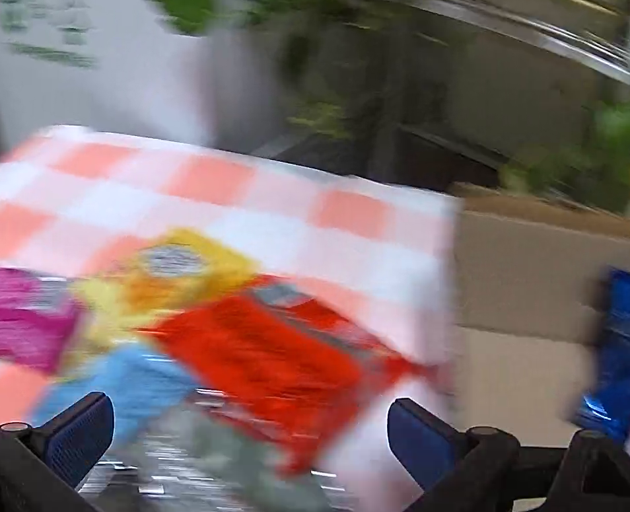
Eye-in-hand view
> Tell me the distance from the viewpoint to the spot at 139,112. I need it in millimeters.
436
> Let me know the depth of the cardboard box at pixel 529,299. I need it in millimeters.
237
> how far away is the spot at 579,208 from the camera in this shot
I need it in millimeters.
209
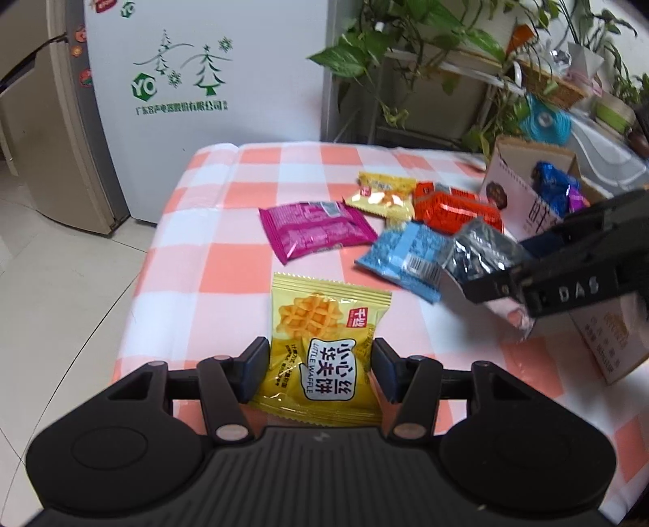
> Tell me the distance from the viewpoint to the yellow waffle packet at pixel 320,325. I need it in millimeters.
150
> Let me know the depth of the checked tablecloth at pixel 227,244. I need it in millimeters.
254
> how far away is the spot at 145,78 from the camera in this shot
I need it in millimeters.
396
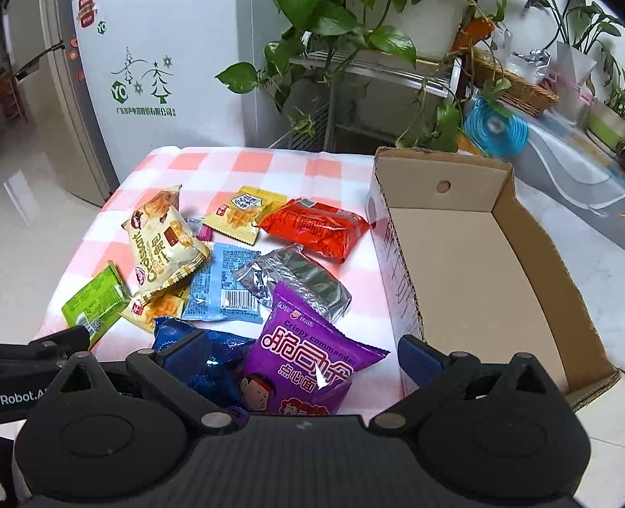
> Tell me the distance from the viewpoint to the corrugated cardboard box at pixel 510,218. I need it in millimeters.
320
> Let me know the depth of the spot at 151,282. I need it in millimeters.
217
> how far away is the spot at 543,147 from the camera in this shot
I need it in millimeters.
341
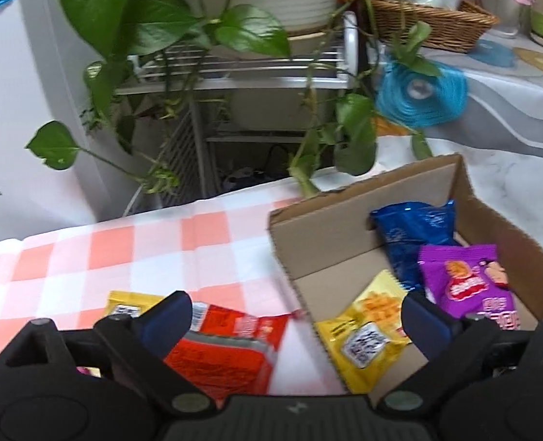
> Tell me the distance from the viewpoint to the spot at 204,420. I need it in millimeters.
56
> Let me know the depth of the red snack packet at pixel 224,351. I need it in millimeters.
244
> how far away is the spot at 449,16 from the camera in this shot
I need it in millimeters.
350
